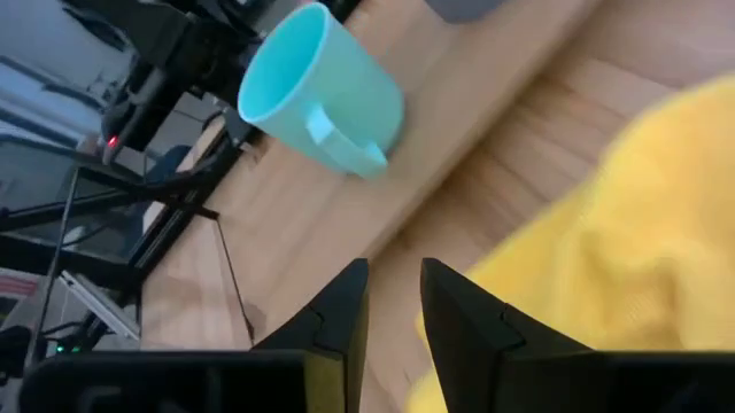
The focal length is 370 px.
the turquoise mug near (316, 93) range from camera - 20.8 cm
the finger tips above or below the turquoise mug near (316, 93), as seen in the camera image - below
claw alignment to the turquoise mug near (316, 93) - left: 4.0 cm, up: 4.3 cm
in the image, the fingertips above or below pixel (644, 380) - above
